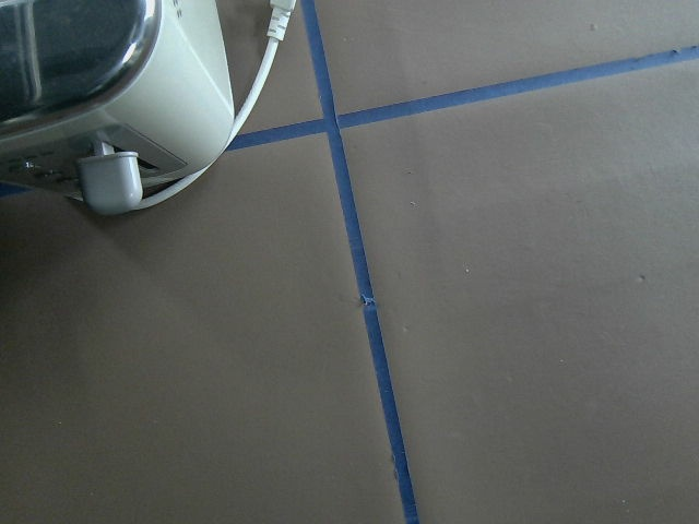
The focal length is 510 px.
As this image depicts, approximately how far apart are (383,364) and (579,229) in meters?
0.18

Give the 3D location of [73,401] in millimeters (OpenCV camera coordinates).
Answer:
(-202, 100, 370)

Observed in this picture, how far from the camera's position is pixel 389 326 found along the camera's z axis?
0.38m

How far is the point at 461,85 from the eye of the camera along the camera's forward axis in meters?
0.38

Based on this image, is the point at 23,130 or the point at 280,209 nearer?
the point at 23,130

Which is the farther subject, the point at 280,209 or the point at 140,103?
the point at 280,209

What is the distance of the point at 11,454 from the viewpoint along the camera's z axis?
1.210ft

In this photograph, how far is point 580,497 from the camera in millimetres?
384

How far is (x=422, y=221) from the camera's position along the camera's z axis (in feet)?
1.24

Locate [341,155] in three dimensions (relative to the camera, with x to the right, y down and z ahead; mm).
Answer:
(-6, -81, 375)

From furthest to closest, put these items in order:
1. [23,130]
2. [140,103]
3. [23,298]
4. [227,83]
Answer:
1. [23,298]
2. [227,83]
3. [140,103]
4. [23,130]

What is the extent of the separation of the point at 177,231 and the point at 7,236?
12.3 cm

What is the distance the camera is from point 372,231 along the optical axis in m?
0.38

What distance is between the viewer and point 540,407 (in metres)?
0.38

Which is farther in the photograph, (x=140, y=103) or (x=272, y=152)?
(x=272, y=152)

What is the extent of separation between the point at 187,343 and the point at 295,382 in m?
0.08

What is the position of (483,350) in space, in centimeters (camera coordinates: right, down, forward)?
(10.0, 6.4, 38.0)

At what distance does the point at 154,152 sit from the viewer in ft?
0.90

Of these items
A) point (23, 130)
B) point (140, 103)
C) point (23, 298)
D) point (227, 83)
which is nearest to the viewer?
point (23, 130)

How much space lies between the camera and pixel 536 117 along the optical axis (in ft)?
1.24

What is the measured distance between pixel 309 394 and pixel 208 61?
0.23m

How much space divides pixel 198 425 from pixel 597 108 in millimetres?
379

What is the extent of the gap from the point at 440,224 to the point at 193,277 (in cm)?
18.6
